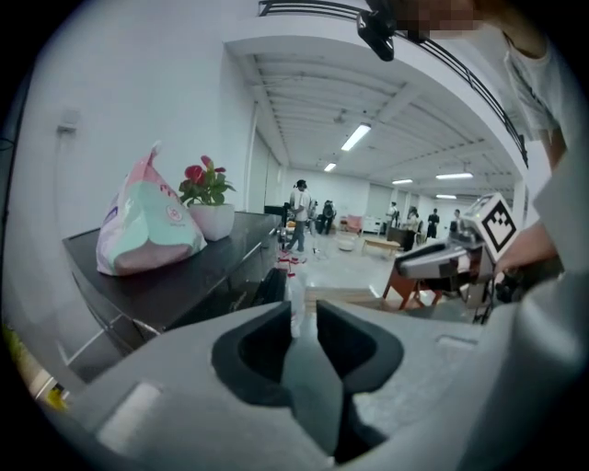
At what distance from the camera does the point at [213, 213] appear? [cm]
22 cm

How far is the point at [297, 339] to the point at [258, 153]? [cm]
303 cm

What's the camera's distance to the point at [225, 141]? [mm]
1156 mm

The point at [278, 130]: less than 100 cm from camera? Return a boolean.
false

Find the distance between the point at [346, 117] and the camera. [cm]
191 cm

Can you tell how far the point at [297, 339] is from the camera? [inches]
32 in

